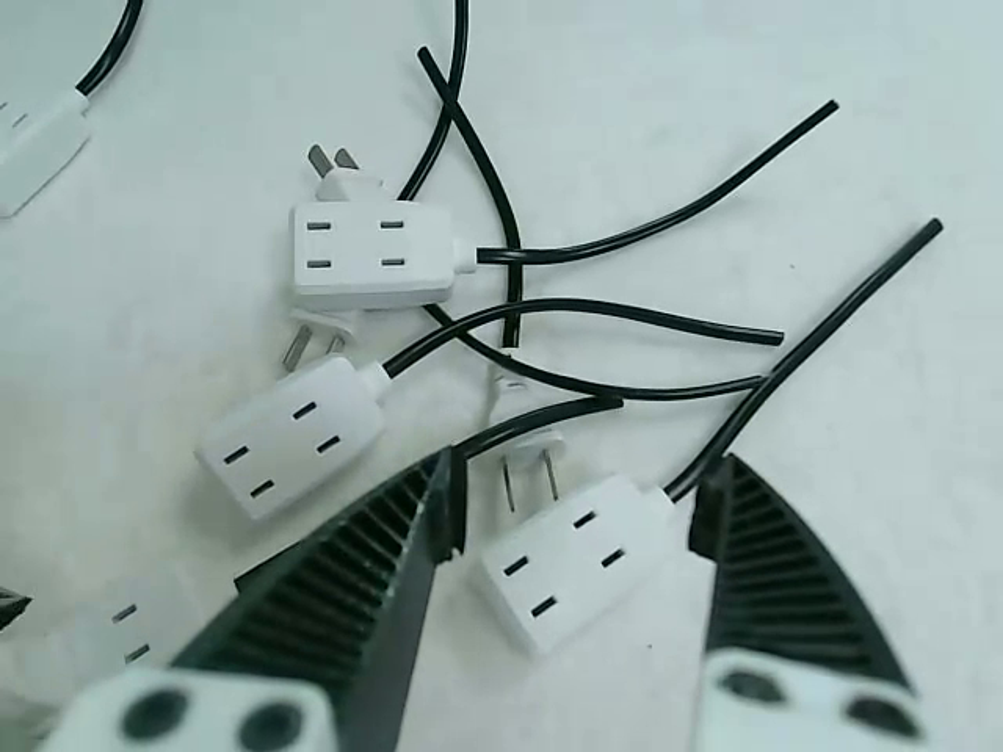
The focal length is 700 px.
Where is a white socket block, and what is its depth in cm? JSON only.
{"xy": [566, 556], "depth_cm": 18.3}
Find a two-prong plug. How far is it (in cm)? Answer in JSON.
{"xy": [536, 442], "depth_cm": 20.5}
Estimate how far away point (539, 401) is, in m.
0.22
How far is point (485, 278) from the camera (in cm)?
24.2
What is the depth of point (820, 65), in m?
0.27
